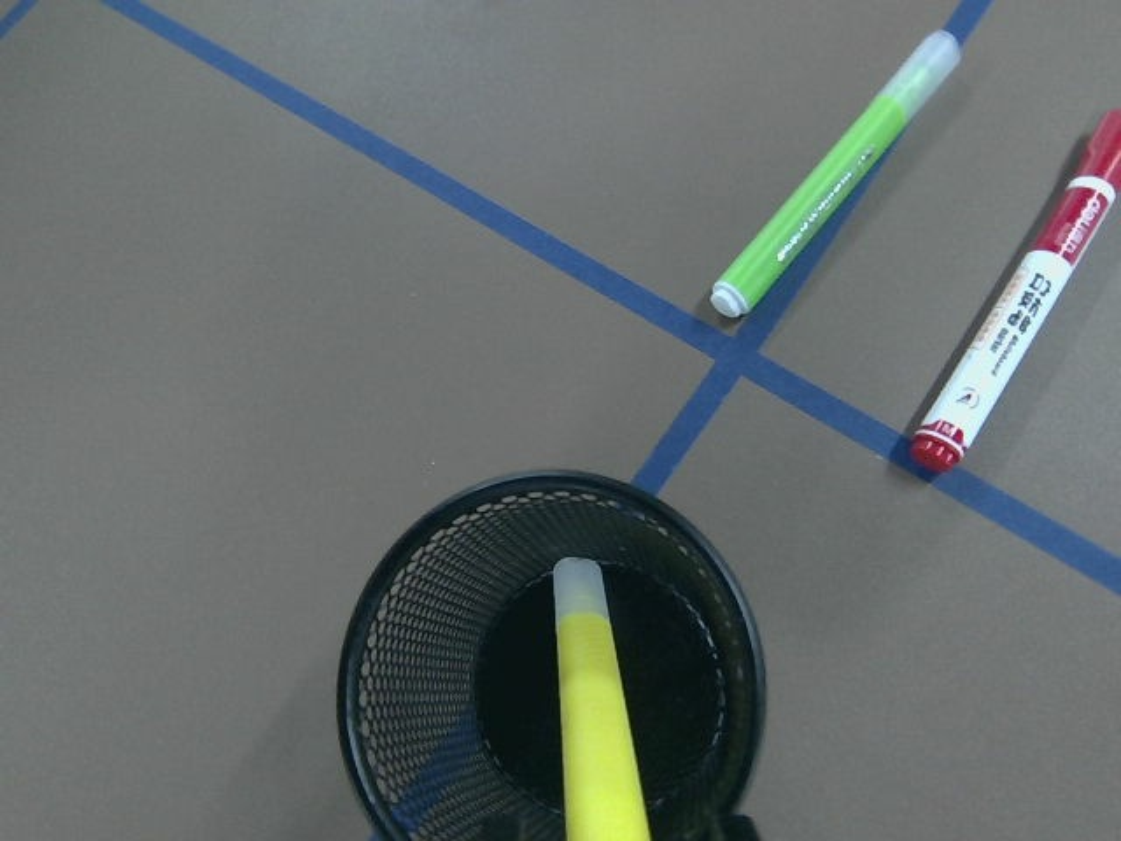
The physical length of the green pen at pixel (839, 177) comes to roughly five inches.
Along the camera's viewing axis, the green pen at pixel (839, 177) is eleven inches out.
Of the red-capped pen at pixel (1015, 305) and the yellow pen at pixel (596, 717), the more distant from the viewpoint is the red-capped pen.
